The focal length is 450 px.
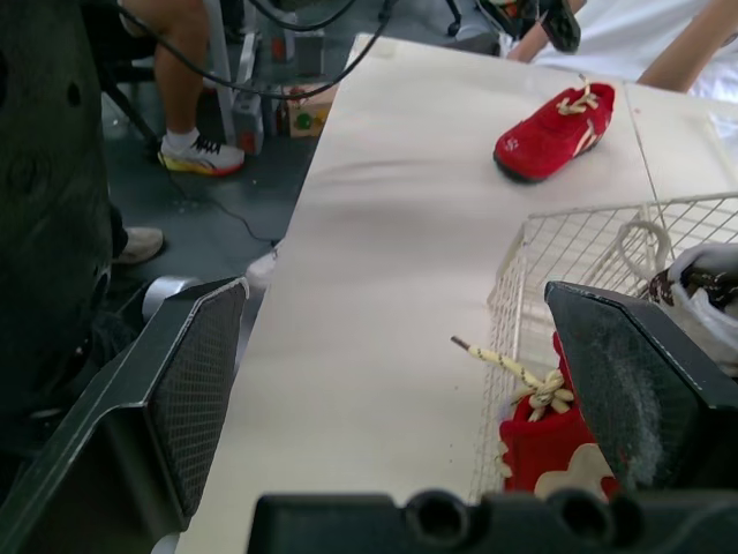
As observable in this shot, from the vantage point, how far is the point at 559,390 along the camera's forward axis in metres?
0.207

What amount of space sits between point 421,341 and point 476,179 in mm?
206

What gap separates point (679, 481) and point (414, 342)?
0.974 ft

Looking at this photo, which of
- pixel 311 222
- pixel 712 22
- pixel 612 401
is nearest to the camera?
pixel 612 401

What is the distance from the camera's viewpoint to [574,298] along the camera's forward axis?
93 mm

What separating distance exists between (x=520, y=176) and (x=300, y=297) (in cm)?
27.5

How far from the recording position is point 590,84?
51.0cm

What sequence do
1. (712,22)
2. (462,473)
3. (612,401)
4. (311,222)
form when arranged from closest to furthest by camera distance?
(612,401), (462,473), (311,222), (712,22)

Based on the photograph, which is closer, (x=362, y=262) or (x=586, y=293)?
(x=586, y=293)

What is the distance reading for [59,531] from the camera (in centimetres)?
5.4

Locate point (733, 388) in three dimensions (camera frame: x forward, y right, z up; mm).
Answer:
(61, 50, -15)

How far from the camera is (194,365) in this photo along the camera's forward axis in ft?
0.236

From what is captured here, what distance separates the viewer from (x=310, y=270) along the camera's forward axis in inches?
15.54

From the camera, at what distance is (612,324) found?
0.256 feet

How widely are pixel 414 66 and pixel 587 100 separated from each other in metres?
0.233

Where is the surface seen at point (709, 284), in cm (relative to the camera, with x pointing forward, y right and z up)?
(22.1, 17.0, -0.4)

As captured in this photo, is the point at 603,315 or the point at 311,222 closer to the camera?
the point at 603,315

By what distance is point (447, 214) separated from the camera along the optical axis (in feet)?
1.453

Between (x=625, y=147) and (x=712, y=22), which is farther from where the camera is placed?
(x=712, y=22)

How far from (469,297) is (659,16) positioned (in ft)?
2.678

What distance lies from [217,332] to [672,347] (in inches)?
2.98

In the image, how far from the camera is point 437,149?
502mm

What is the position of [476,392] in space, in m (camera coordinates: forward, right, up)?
(0.335, 0.080, -0.087)
